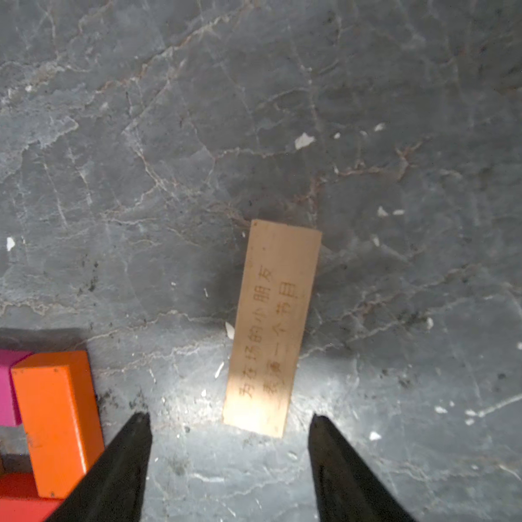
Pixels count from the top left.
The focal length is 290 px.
[INFO] the tan wooden block at (x=282, y=254) span: 0.074 m.
[INFO] gripper opening for the tan wooden block at (x=282, y=254): 0.024 m.
